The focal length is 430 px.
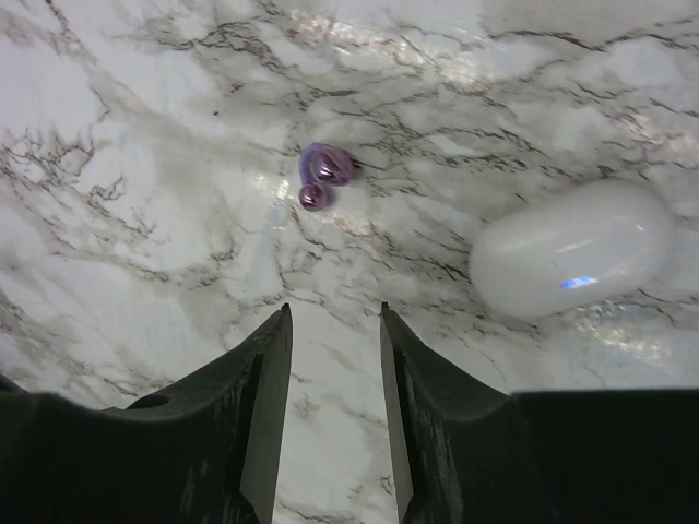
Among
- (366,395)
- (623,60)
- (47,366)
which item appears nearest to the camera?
(623,60)

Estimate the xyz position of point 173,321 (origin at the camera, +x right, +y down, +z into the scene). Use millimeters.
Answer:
(-108, 34, 257)

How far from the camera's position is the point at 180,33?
0.649ft

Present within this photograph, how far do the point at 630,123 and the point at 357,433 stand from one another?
18.7 cm

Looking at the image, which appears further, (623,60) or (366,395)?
(366,395)

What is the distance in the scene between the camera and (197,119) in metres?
0.21

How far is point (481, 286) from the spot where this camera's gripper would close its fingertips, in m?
0.06

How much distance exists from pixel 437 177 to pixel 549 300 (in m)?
0.06

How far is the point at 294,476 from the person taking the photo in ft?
0.84

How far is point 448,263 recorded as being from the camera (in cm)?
18.3

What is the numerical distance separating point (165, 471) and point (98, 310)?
0.27 metres

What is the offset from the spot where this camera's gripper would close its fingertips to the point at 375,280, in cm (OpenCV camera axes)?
(1.7, -1.2, 4.9)

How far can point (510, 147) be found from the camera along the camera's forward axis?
161 mm

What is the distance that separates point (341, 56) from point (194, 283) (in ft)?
0.47

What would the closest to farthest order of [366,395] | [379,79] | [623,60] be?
[623,60]
[379,79]
[366,395]

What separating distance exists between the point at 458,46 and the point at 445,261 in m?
0.08

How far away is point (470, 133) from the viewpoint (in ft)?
0.54

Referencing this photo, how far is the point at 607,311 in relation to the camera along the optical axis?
16.5cm

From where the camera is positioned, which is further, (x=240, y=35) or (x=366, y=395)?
(x=366, y=395)

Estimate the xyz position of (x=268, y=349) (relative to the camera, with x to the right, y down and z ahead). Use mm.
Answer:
(-21, 21, 107)

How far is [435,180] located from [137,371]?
0.766 ft

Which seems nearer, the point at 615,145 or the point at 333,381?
the point at 615,145

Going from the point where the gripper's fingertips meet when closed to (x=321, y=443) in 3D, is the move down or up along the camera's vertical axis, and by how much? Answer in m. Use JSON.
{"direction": "down", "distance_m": 0.082}

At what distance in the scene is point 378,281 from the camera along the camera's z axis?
19.8cm

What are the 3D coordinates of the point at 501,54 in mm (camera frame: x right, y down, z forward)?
(54, -76, 153)

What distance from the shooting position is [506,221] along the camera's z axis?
0.16m

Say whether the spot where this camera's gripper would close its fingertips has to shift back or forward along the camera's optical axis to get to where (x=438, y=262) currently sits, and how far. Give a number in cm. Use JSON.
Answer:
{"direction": "forward", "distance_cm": 3.6}
